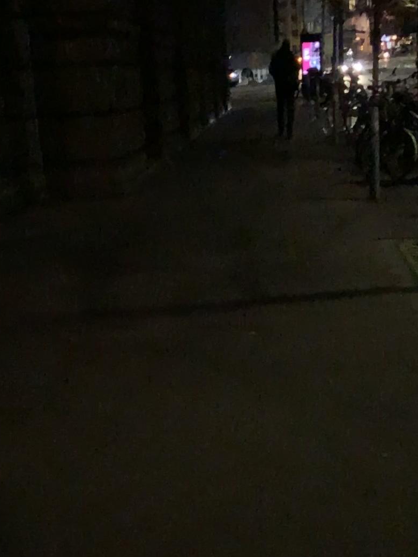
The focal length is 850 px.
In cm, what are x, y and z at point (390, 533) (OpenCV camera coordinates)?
(56, 79, 261)

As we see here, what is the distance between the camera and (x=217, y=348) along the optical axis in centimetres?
431

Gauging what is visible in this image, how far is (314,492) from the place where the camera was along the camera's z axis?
113 inches

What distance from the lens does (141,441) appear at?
331 cm

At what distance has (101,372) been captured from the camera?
4.05 metres

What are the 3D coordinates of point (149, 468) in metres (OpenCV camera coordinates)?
(-0.21, 0.69, 3.08)

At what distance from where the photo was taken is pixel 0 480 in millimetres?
3058

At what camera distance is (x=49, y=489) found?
2.98 meters

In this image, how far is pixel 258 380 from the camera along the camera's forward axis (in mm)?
3875

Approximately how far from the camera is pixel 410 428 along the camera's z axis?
10.9 feet

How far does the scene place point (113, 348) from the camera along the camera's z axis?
4367 mm
